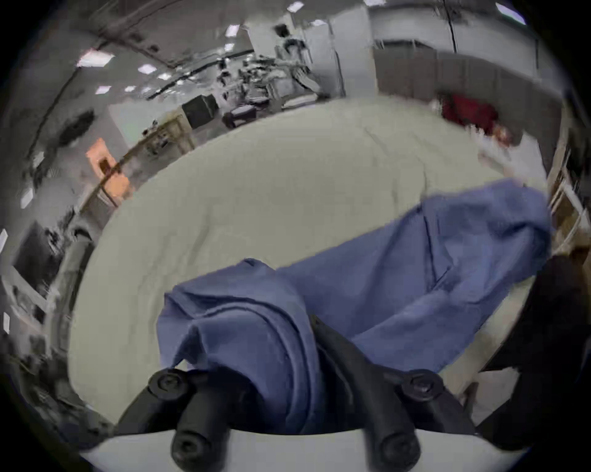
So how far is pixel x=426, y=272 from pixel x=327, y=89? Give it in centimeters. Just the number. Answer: 406.2
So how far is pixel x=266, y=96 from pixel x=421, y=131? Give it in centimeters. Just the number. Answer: 484.8
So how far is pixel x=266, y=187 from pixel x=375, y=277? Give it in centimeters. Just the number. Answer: 22.0
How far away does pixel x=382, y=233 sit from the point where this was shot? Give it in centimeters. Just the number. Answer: 18.4
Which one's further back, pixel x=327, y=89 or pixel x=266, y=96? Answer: pixel x=266, y=96
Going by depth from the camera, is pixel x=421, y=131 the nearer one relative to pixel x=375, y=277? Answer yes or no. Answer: No
